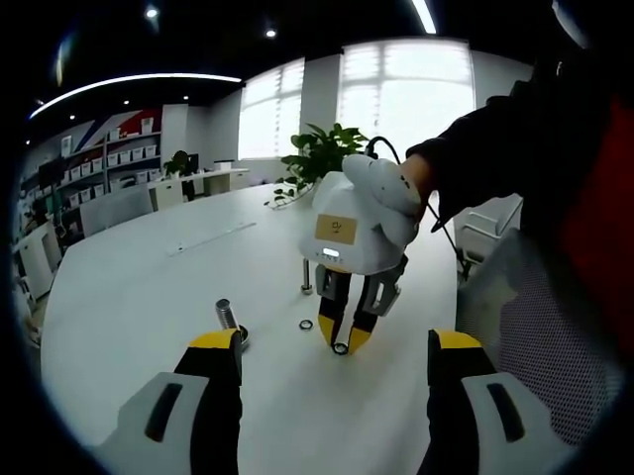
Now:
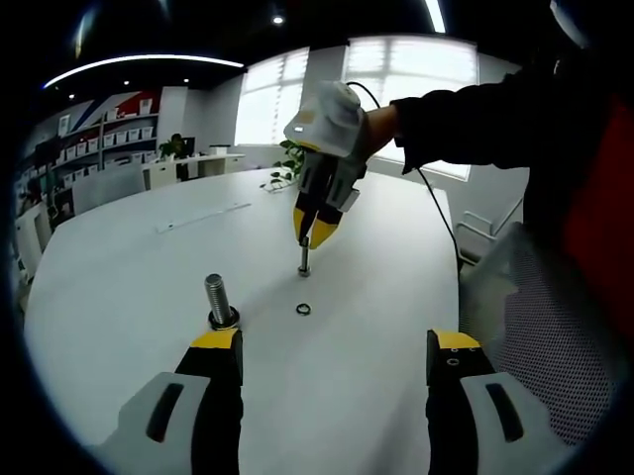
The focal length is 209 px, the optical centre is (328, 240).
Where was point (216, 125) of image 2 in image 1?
[219, 140]
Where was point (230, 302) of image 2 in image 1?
[238, 322]
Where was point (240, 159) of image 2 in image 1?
[244, 174]
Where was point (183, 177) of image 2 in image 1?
[190, 194]
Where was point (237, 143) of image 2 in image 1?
[240, 158]
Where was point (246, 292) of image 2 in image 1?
[252, 311]
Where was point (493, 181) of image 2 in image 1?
hidden
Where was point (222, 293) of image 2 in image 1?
[231, 316]
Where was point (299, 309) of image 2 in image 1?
[302, 325]
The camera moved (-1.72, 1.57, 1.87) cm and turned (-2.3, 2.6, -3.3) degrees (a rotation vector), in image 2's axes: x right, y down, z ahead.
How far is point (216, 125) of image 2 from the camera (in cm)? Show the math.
Match in image 1: (219, 140)
Lens distortion: too large to triangulate
Depth ≈ 388.3 cm
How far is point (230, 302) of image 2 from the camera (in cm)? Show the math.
Match in image 1: (238, 322)
Lens distortion: too large to triangulate
Depth ≈ 23.1 cm
